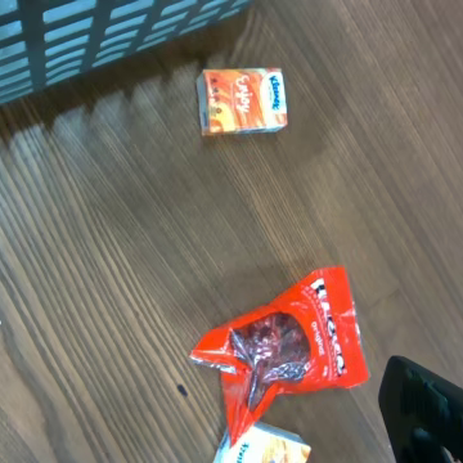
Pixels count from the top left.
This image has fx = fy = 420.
The approach depth from the fingertips to the red crinkly snack bag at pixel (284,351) is about 0.20 metres.
The red crinkly snack bag is positioned to the gripper's right.
The in-plane displacement between the gripper axis and the small orange carton at pixel (242,95) amounts to 0.06 metres right and 0.02 metres up.
Along where the gripper points, the separation between its tips and the small orange carton at pixel (242,95) is 0.30 metres.
